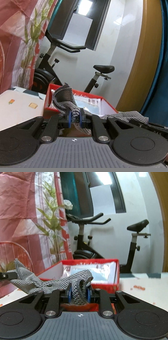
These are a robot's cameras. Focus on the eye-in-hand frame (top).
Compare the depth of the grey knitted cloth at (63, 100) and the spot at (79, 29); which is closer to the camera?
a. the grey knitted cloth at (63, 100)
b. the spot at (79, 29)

a.

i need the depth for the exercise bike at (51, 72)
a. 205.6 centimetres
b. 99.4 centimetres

b.

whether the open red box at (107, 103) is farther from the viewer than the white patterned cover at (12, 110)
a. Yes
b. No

a.

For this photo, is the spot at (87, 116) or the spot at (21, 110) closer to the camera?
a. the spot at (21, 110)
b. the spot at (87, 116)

b.

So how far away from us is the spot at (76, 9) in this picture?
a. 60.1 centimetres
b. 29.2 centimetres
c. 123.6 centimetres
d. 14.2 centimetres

c.

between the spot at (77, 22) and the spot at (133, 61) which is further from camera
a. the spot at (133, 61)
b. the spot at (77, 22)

b.

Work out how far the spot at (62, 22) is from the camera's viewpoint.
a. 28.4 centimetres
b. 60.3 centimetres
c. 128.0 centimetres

c.

